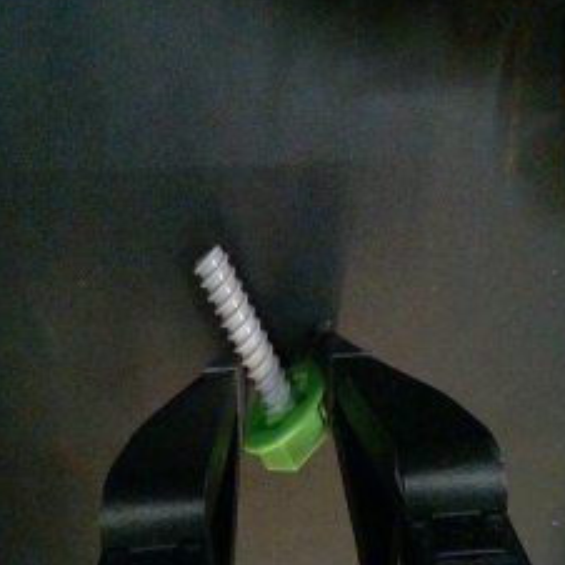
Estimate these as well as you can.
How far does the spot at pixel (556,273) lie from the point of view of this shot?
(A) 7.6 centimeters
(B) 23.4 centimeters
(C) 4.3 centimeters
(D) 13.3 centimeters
D
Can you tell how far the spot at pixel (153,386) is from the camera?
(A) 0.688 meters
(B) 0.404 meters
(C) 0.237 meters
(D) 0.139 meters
D
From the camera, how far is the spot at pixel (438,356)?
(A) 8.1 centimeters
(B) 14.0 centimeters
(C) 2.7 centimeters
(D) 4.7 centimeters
B
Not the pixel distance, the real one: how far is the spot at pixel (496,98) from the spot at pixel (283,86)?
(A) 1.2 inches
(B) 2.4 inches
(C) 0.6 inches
B
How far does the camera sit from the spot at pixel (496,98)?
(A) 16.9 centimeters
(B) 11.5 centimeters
B
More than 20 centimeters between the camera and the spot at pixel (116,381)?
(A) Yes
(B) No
B
